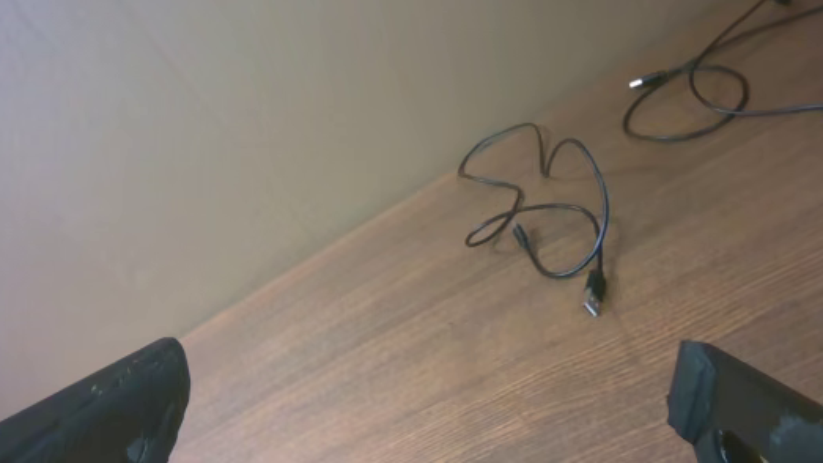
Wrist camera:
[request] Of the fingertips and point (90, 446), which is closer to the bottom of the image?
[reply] Point (90, 446).
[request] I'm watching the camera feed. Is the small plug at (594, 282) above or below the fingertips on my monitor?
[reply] Above.
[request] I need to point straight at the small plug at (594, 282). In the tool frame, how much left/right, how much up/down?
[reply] Right 4.1 in, down 5.3 in.
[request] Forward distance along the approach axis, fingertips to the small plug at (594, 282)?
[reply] 8.3 in.
